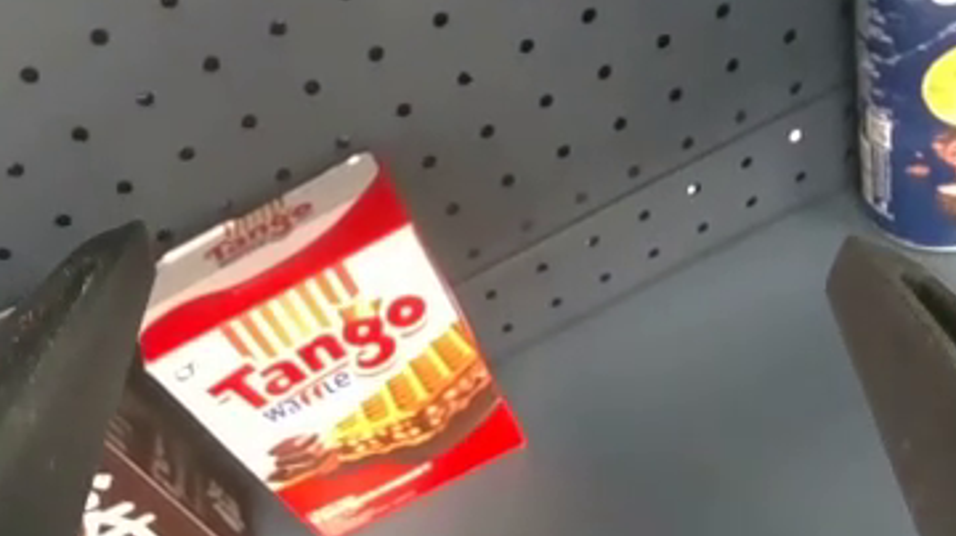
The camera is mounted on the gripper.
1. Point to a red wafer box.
(330, 367)
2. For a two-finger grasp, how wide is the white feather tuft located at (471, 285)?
I can't tell, because I don't see any white feather tuft.
